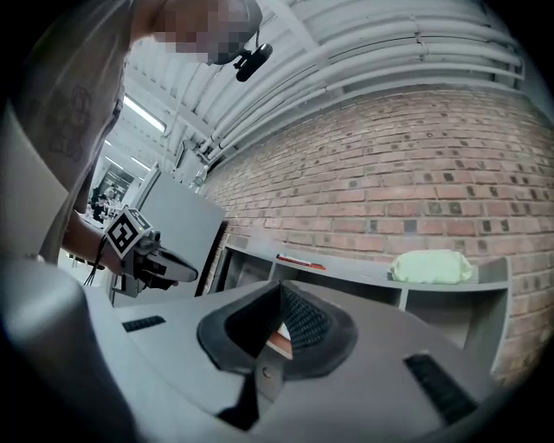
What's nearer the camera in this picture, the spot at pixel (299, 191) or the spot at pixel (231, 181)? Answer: The spot at pixel (299, 191) is the nearer one.
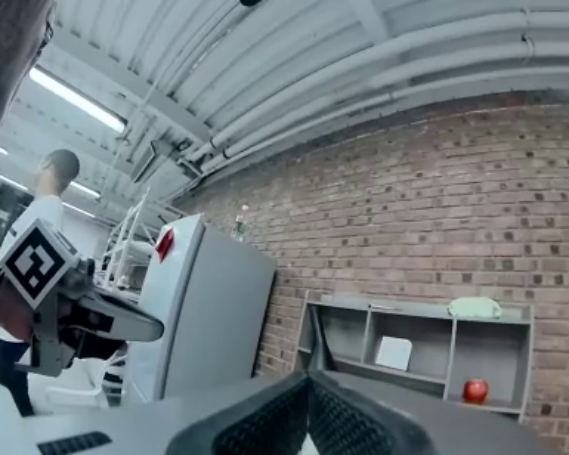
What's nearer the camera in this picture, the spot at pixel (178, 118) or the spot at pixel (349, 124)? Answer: The spot at pixel (349, 124) is the nearer one.
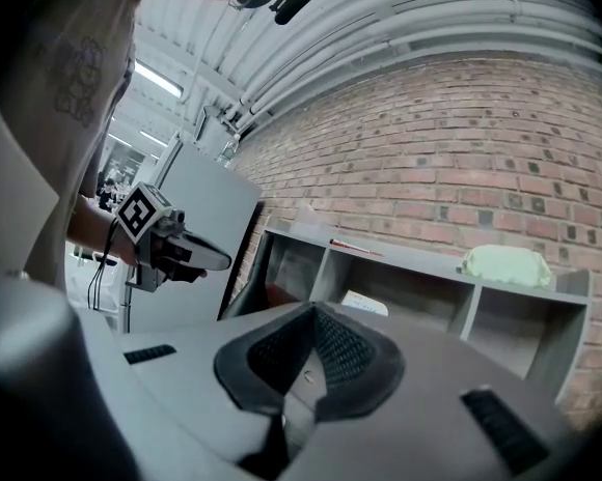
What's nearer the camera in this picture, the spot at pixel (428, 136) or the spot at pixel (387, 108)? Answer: The spot at pixel (428, 136) is the nearer one.
